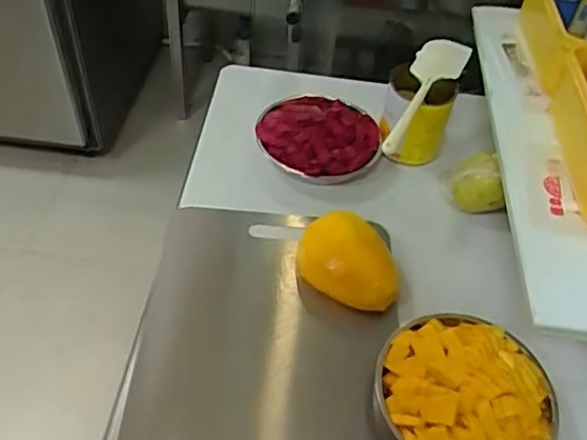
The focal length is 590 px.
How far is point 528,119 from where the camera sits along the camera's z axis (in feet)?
2.425

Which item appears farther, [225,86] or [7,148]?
[7,148]

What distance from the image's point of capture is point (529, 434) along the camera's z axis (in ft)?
1.927

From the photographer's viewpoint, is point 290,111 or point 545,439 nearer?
point 545,439

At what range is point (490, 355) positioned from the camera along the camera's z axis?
0.620 meters

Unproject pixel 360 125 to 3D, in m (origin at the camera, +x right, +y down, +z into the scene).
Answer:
(0.098, -0.139, 0.870)

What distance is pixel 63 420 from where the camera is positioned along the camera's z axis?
4.827ft

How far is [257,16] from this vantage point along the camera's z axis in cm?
217.7

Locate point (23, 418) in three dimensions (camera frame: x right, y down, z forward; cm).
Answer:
(-67.4, 49.5, 147.4)

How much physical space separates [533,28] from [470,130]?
23.4cm

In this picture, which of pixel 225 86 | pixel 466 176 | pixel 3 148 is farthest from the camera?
pixel 3 148

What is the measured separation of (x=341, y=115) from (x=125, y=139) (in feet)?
4.913

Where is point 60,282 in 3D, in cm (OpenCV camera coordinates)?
(-71.4, 19.2, 180.8)

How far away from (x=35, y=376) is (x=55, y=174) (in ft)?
2.871

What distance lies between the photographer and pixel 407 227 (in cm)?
80.8

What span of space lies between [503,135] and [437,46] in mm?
230

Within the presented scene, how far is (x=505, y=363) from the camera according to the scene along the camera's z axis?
61.4cm

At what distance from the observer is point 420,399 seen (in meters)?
0.595

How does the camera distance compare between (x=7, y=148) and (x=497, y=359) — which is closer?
(x=497, y=359)

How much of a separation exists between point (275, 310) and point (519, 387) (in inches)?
11.60

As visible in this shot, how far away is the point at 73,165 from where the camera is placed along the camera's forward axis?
86.44 inches

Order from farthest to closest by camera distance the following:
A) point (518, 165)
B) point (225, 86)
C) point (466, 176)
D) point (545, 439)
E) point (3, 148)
1. point (3, 148)
2. point (225, 86)
3. point (466, 176)
4. point (518, 165)
5. point (545, 439)
